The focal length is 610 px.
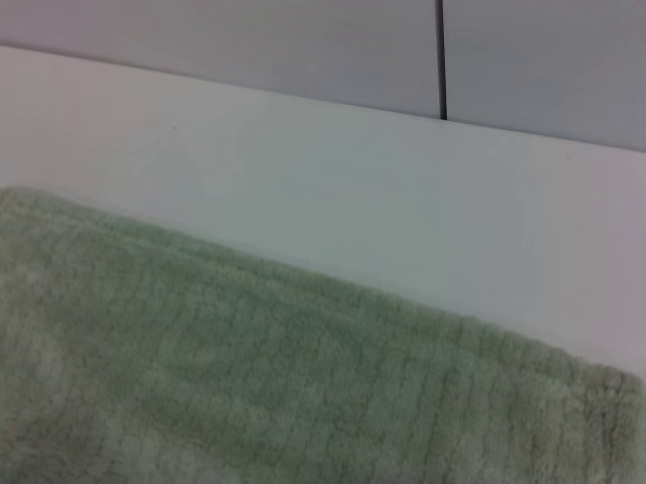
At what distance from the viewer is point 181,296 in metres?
0.28

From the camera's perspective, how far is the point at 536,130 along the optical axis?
0.31m

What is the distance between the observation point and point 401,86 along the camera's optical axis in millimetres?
327

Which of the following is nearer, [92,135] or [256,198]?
[256,198]

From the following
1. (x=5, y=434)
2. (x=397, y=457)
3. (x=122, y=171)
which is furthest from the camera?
(x=122, y=171)

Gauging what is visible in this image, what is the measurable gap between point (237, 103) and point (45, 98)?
5.30 inches

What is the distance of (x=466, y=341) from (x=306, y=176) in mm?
127

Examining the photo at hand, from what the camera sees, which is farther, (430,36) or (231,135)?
(231,135)

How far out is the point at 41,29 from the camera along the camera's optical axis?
42.4 cm

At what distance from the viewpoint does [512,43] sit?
0.28 metres

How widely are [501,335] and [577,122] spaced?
121 mm

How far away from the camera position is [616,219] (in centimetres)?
27.7

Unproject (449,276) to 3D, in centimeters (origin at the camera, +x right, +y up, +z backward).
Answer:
(5.4, -1.5, -27.5)

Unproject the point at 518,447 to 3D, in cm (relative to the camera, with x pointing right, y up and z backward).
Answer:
(6.8, -7.4, -22.3)

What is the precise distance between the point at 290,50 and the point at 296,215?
97mm

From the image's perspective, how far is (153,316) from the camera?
281 mm

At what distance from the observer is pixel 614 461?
0.21 metres
